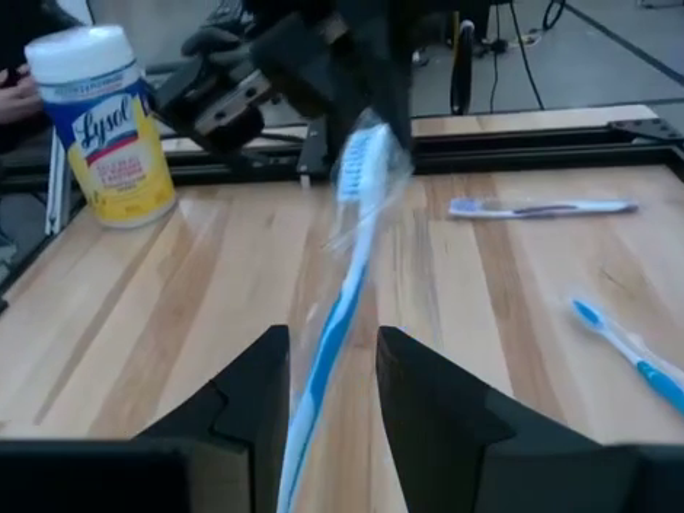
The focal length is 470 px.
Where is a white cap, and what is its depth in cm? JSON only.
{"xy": [76, 53], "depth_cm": 47.1}
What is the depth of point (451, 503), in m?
0.068
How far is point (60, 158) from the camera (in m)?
0.605
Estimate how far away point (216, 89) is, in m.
0.243
